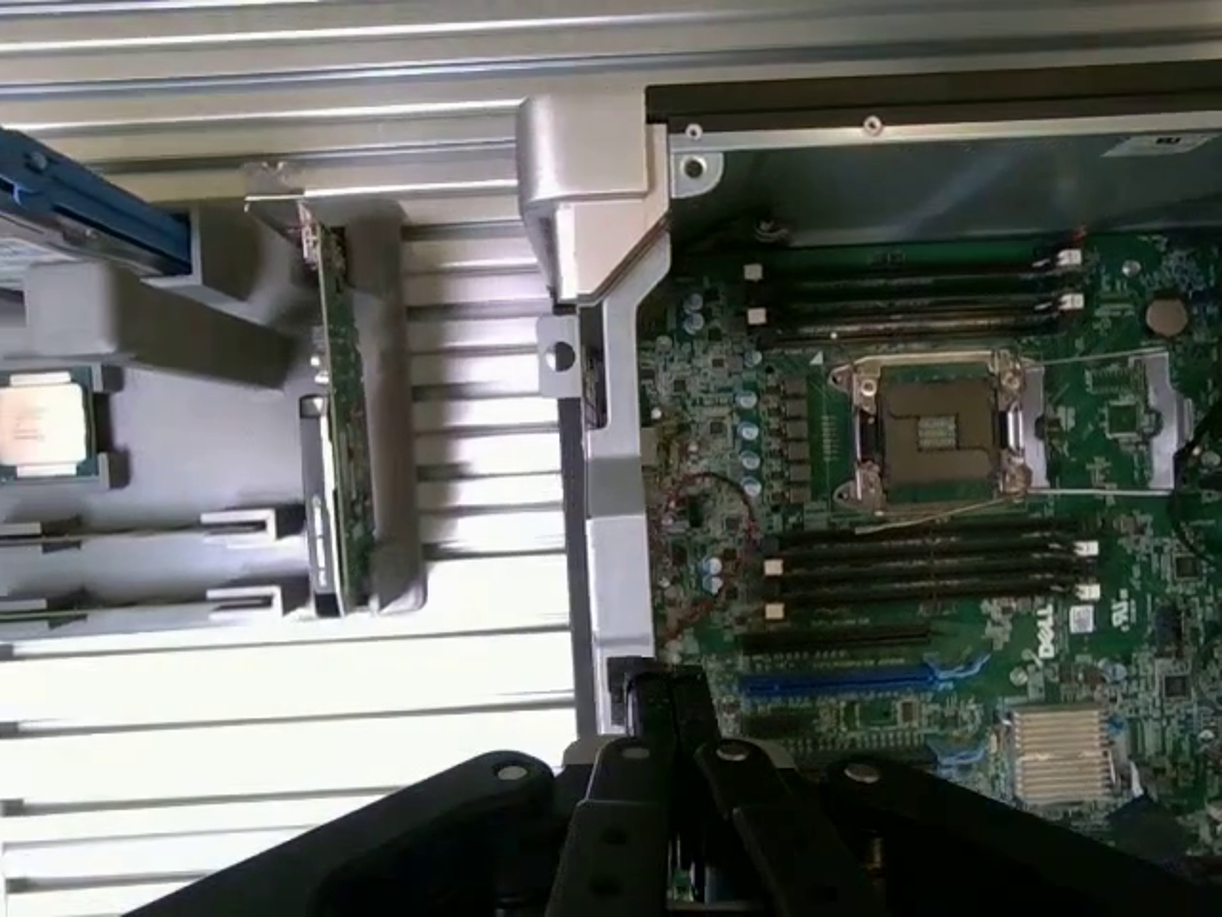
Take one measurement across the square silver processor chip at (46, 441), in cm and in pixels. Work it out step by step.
Real size ≈ 5.0 cm
Edge pixels: (46, 373), (46, 478)
Size in pixels = 478 − 373 = 105 px
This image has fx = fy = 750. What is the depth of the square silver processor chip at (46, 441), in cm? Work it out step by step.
Depth = focal length × real size ÷ size in pixels = 750 × 5.0 ÷ 105 = 35.7 cm
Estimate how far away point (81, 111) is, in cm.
37.6
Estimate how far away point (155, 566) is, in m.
0.366
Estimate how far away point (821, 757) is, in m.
0.363
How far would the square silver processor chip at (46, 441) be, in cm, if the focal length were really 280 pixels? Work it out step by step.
Depth = focal length × real size ÷ size in pixels = 280 × 5.0 ÷ 105 = 13.3 cm
